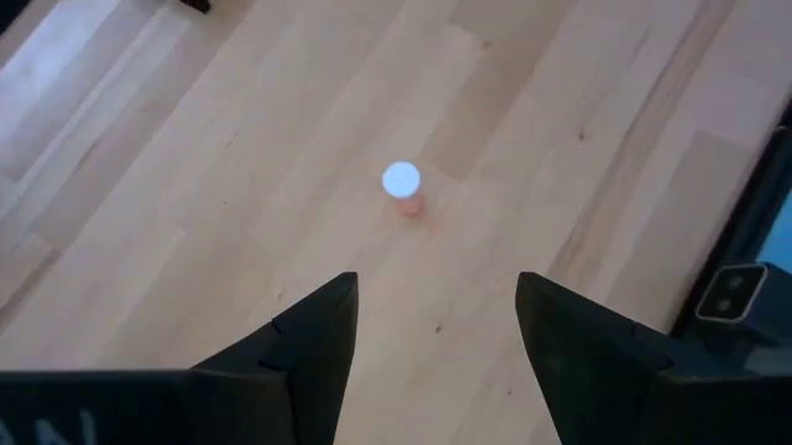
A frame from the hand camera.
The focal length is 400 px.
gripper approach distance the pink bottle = 18.3 cm
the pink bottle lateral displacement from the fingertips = left by 0.8 cm
